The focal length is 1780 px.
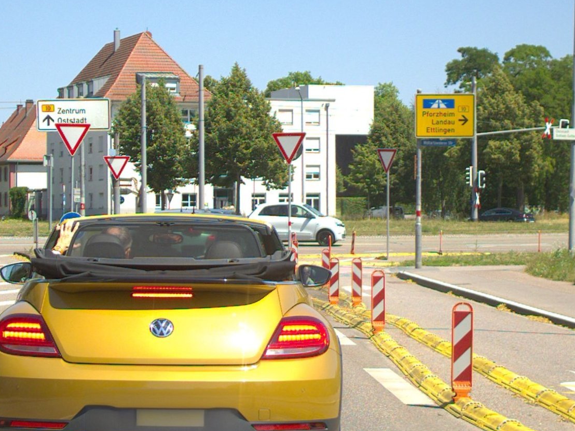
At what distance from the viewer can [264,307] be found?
27.5 ft

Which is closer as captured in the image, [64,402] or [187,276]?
[64,402]

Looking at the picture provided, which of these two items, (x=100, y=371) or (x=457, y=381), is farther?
(x=457, y=381)

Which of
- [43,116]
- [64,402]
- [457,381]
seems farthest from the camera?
[43,116]

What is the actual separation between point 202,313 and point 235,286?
11.2 inches

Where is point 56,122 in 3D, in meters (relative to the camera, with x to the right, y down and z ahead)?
(-5.76, -2.32, 44.22)

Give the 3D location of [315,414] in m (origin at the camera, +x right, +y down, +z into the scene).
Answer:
(0.13, 0.93, 8.40)

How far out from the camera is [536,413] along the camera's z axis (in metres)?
13.1

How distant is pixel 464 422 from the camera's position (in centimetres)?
1248

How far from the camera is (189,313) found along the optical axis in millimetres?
8287

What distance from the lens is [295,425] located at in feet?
26.5

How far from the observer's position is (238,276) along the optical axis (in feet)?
27.8

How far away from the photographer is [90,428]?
804 centimetres

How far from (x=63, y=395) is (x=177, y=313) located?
2.21 feet

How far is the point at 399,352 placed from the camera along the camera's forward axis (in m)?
18.2

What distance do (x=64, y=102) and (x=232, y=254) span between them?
1389 inches

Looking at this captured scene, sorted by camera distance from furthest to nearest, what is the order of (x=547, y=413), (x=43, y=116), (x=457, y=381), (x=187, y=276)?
(x=43, y=116)
(x=457, y=381)
(x=547, y=413)
(x=187, y=276)

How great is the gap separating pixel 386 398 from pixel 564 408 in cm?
150

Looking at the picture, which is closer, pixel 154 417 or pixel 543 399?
pixel 154 417

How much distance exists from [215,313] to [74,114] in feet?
120

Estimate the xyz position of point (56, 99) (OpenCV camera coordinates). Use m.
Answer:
(-5.77, -2.89, 44.29)

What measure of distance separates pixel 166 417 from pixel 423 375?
781 cm

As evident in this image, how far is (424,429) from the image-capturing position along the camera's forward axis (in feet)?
39.8
